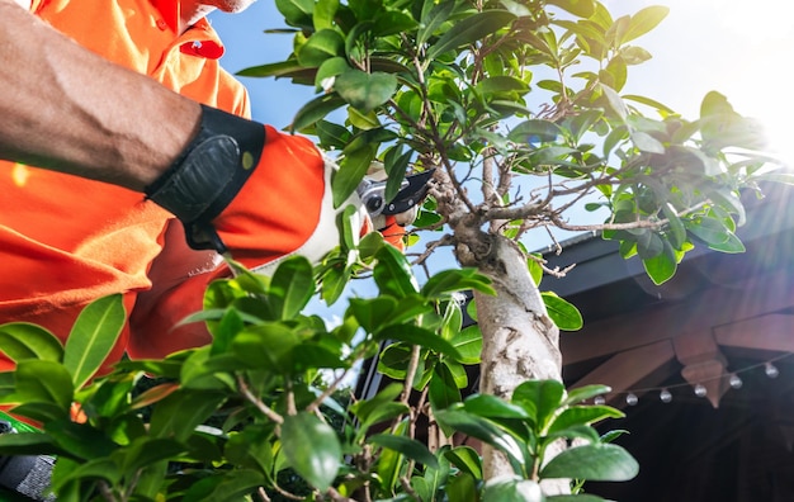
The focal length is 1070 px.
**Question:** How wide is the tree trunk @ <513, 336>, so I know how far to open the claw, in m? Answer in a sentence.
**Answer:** The real-world width of the tree trunk @ <513, 336> is close to 0.086 m.

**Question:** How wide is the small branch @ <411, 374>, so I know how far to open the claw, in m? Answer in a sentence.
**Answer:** The real-world width of the small branch @ <411, 374> is close to 0.009 m.

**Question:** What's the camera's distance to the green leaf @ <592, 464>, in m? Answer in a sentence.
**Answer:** Relative to the camera, the green leaf @ <592, 464> sits at a depth of 0.896 m.

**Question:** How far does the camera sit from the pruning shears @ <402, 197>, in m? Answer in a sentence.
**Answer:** From where the picture was taken, the pruning shears @ <402, 197> is about 1.373 m away.

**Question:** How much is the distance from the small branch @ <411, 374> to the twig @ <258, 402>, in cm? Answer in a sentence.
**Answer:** The direct distance between the small branch @ <411, 374> and the twig @ <258, 402> works out to 19.6 cm.

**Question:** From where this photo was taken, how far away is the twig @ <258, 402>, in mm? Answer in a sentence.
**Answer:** The depth of the twig @ <258, 402> is 864 mm.

